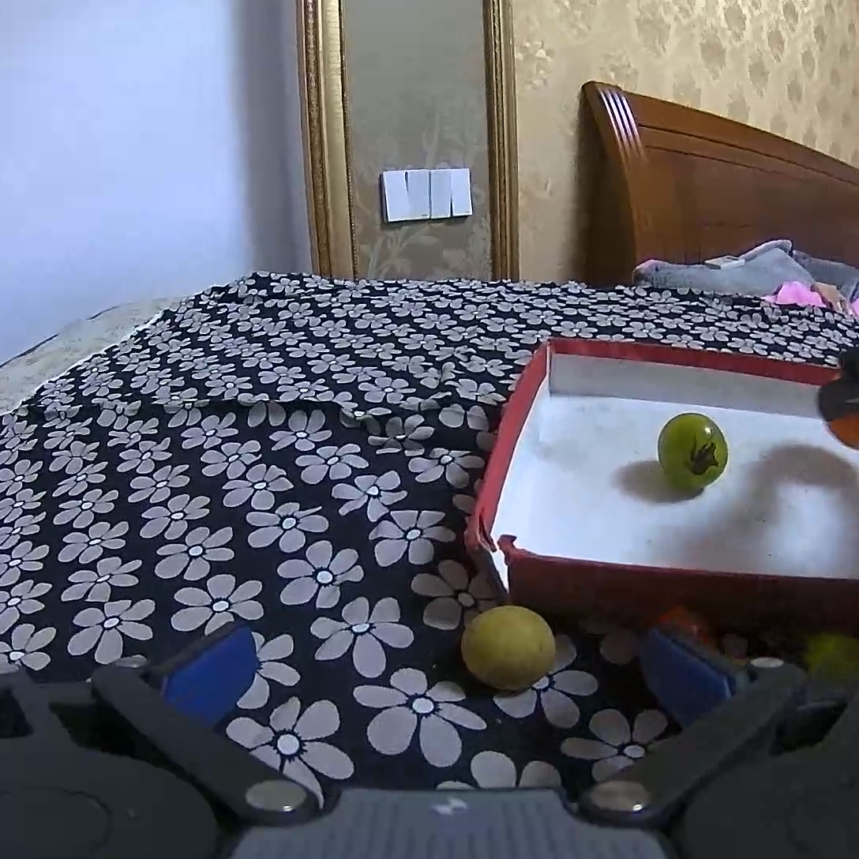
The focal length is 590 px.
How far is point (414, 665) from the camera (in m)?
0.176
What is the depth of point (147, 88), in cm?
66.7
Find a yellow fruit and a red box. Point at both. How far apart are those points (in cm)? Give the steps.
Yellow fruit: pixel (508, 647), depth ≈ 16.2 cm
Red box: pixel (745, 592), depth ≈ 16.6 cm
Gap across the image ≈ 7.7 cm
Depth gap = 16.6 - 16.2 = 0.4 cm
Straight-line distance = sqrt(gap across the image^2 + depth gap^2) = sqrt(7.7^2 + 0.4^2) = 7.7 cm
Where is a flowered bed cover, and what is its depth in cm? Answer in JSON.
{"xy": [151, 470], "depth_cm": 29.3}
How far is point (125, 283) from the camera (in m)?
0.779
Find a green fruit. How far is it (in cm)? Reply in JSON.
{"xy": [694, 454], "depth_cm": 24.2}
